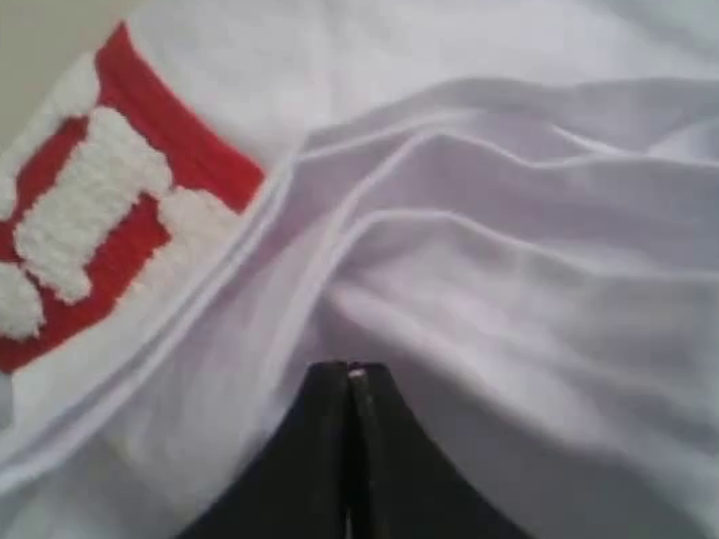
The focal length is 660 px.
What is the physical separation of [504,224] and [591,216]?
0.019 metres

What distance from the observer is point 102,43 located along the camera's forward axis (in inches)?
7.55

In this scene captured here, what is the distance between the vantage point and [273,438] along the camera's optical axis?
0.295 ft

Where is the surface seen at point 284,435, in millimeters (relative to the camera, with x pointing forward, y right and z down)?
(90, -10, 22)

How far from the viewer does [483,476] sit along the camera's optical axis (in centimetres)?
14.5

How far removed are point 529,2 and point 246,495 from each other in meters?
0.134

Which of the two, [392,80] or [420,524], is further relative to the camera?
[392,80]

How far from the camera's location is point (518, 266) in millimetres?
148

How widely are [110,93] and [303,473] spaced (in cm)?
14.6

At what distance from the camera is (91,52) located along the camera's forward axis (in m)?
0.194

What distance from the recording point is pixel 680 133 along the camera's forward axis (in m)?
0.149

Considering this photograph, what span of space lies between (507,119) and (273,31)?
68 mm

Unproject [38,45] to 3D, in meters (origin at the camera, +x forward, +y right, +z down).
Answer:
(0.199, -0.098, -0.068)

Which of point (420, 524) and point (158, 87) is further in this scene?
point (158, 87)

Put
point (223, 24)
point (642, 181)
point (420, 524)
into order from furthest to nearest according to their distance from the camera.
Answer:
point (223, 24)
point (642, 181)
point (420, 524)

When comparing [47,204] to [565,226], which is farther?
[47,204]

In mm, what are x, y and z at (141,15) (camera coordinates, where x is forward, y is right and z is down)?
(188, -63, -73)

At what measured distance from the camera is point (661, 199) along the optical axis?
0.144 m

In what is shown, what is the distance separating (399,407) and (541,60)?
9.8 cm

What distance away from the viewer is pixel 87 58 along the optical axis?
19.3cm

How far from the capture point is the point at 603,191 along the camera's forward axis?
14.7cm

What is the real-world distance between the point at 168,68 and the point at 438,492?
148 mm

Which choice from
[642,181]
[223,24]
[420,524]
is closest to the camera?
[420,524]
